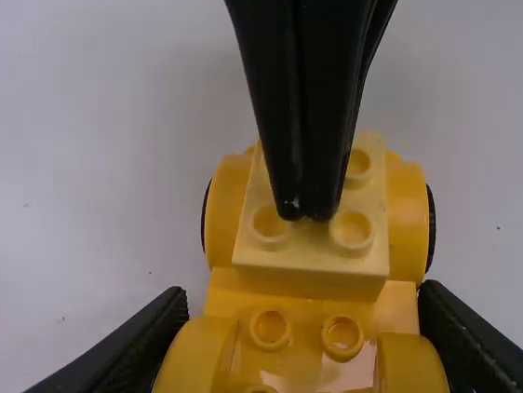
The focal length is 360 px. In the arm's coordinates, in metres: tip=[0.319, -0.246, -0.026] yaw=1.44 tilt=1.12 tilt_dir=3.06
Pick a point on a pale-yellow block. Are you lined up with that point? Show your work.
Pale-yellow block: at (310, 262)
Going straight down, the gripper lands at: (301, 304)
Error right in the image ≈ 0.005 m
Error up in the image ≈ 0.000 m
Image right, in the arm's axes = (cos(yaw), sin(yaw)) = (cos(1.44), sin(1.44)) = (0.130, 0.991)
Image up, in the arm's axes = (-sin(yaw), cos(yaw)) = (-0.991, 0.130)
Move = error right * image right + error up * image up = 0.005 * (0.130, 0.991) + 0.000 * (-0.991, 0.130) = (0.001, 0.005) m
Goal = tip + move = (0.319, -0.246) + (0.001, 0.005) = (0.320, -0.241) m
Distance to move = sqrt(0.001^2 + 0.005^2) = 0.005 m
Lined up (within 0.02 m)? 0.005 < 0.02, so yes
